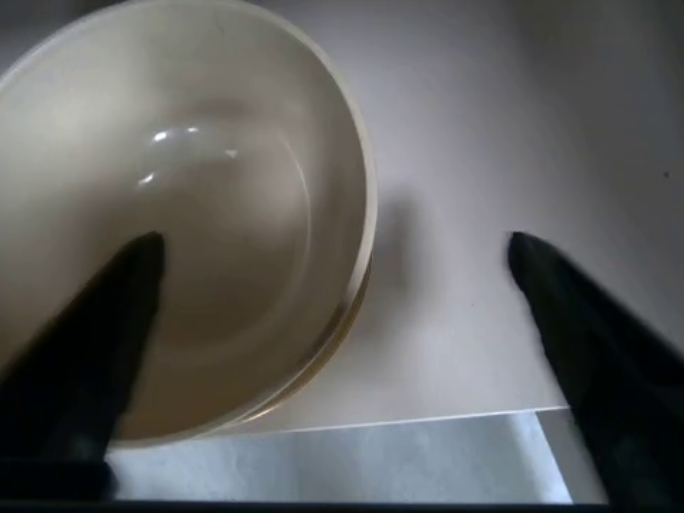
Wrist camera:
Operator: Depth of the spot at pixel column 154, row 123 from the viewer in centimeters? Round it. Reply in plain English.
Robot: 21 cm from the camera.
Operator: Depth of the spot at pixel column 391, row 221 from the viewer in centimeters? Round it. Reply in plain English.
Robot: 23 cm from the camera.
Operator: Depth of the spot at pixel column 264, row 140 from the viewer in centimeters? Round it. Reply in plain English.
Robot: 22 cm from the camera.
